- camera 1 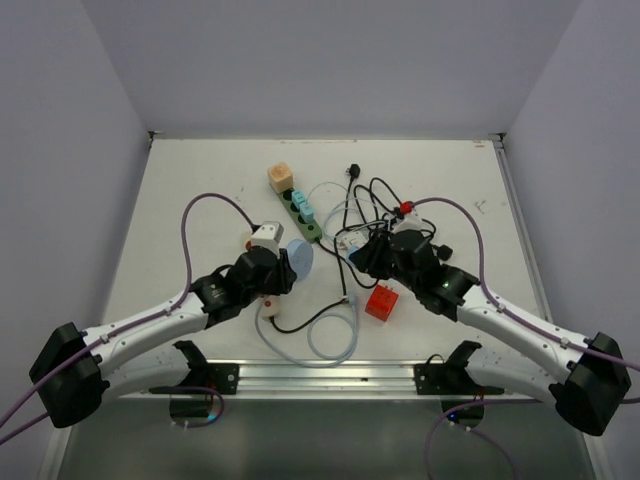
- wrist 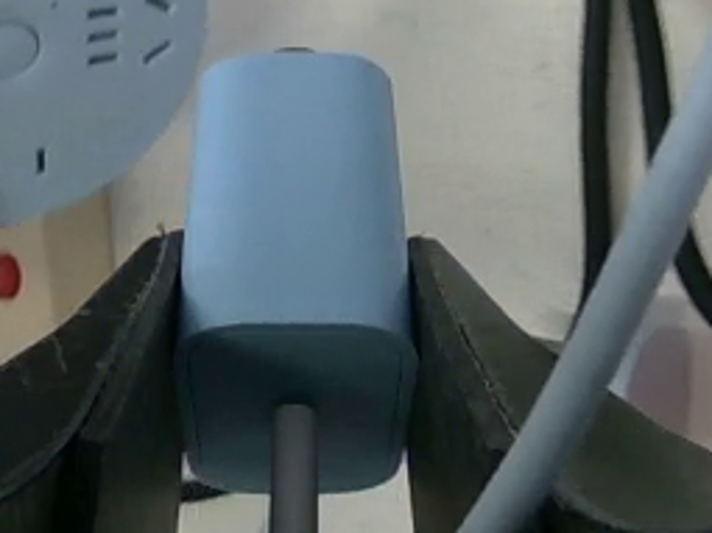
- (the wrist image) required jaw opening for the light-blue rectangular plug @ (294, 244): 2.5 cm.
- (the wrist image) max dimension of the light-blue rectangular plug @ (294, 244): 4.4 cm.
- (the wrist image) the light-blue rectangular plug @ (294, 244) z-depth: 12.5 cm.
